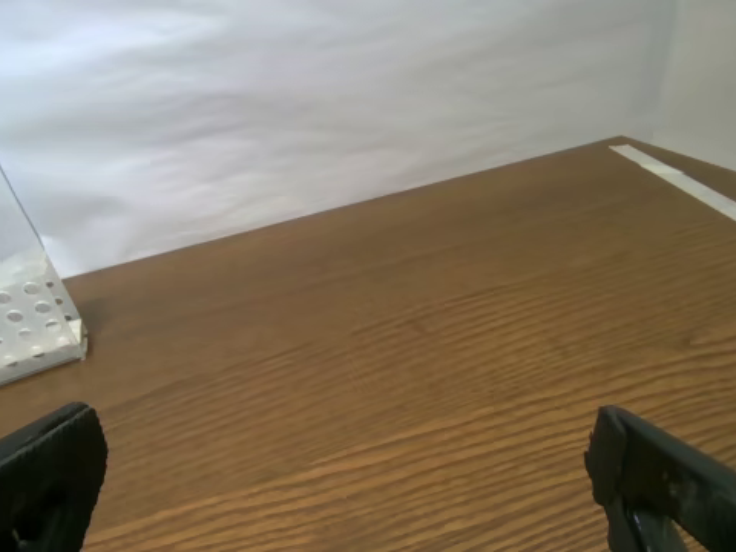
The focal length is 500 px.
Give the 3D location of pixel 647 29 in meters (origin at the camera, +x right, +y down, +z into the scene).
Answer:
(0.363, -0.320, 0.670)

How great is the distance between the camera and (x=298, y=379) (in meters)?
0.38

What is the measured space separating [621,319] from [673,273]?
0.09m

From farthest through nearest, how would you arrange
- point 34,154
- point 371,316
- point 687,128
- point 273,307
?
point 687,128 > point 34,154 > point 273,307 > point 371,316

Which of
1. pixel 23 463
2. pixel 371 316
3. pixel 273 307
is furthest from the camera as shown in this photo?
pixel 273 307

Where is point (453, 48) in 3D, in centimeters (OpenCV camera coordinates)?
(10.0, -26.9, 60.0)

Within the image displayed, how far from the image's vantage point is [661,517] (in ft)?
0.26

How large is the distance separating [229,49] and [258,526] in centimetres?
46.9

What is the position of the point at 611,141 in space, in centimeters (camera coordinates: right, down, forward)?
(34.3, -19.0, 72.7)

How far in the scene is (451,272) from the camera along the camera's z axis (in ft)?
1.59

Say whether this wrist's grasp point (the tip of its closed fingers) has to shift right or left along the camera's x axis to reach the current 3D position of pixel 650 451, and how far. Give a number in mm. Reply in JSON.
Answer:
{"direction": "right", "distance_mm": 50}

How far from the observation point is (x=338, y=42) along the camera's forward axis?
55.9 cm

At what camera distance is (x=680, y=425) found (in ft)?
1.00

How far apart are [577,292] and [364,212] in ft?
0.93

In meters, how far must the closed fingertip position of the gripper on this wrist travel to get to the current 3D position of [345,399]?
0.27

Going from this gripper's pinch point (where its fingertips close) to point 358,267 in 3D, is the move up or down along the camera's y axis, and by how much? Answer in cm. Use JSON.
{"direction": "up", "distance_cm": 4.0}

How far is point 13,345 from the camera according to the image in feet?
1.38

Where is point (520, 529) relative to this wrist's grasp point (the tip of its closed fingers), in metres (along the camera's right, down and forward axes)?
(0.083, 0.100, 0.162)

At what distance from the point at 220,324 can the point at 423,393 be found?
210 millimetres

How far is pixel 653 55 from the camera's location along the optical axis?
69.1 cm

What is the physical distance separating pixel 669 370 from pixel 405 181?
400mm

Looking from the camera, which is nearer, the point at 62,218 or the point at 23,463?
the point at 23,463

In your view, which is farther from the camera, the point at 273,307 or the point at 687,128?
the point at 687,128

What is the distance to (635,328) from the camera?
1.255ft

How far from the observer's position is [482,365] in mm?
370

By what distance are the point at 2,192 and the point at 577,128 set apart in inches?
28.45
